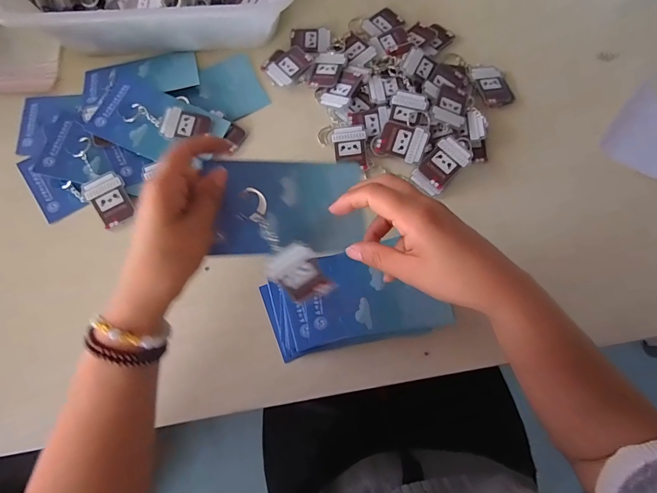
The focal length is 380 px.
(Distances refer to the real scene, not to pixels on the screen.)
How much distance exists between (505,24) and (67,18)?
2.344ft

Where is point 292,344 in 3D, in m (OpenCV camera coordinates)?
(-0.034, 0.092, 0.355)

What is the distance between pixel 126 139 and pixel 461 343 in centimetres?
40.7

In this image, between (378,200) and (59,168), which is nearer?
(378,200)

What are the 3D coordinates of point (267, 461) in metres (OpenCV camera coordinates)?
(-0.090, 0.321, 0.565)

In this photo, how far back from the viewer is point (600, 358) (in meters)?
0.283

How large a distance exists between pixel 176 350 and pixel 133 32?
36.3 cm

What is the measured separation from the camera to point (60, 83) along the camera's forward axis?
46.5 centimetres

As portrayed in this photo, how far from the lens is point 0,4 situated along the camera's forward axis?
403 mm

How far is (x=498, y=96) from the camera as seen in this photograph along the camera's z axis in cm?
44.4

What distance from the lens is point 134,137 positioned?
0.415 metres

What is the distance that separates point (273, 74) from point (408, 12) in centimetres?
51.4

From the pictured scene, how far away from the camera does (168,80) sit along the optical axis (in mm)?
446

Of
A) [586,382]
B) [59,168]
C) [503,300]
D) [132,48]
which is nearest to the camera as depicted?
[503,300]

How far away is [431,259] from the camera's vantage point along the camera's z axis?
0.254 meters

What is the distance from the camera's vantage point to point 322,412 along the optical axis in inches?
22.48

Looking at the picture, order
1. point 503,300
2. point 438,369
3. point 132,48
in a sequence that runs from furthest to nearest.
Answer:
1. point 132,48
2. point 438,369
3. point 503,300

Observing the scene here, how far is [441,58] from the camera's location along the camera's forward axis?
47.8cm

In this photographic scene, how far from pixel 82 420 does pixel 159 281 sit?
104 millimetres

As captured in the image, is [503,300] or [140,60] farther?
[140,60]

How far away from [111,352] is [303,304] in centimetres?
16.4

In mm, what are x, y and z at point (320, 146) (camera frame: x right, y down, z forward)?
(-9, -115, 436)

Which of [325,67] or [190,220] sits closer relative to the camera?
[190,220]
